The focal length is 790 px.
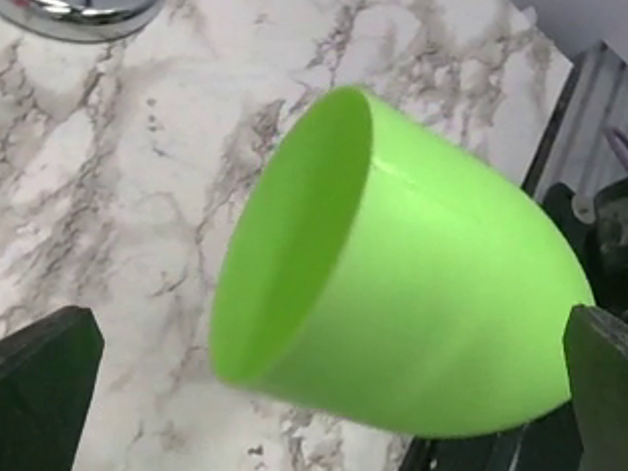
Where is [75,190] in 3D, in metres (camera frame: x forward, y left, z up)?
(0.475, 0.140, 0.027)

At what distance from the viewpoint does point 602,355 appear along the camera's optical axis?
0.12 m

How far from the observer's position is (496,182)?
20.0cm

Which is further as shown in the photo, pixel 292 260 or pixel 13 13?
pixel 13 13

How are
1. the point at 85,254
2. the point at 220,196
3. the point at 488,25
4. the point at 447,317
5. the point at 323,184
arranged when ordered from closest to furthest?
1. the point at 447,317
2. the point at 323,184
3. the point at 85,254
4. the point at 220,196
5. the point at 488,25

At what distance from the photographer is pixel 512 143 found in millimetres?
692

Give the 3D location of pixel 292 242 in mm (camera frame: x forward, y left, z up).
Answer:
(216, 5, -2)

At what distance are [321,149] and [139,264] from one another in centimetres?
29.1

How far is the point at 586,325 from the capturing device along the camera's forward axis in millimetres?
136

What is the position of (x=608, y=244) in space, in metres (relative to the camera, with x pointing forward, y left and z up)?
(0.546, -0.209, -0.006)

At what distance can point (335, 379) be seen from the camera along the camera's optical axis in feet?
0.59

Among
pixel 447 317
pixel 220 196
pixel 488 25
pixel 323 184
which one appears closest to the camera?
pixel 447 317

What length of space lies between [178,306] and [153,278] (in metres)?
0.02

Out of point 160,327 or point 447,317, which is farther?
point 160,327

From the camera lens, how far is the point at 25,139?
470mm

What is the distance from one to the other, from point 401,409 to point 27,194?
1.090 feet

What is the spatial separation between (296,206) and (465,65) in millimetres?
520

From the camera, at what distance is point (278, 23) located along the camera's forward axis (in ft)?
1.97

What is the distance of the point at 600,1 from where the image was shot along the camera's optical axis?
0.77 meters

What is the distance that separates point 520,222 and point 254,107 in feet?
1.28

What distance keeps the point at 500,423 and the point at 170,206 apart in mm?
337

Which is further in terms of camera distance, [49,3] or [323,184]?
[49,3]

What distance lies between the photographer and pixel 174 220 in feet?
1.64
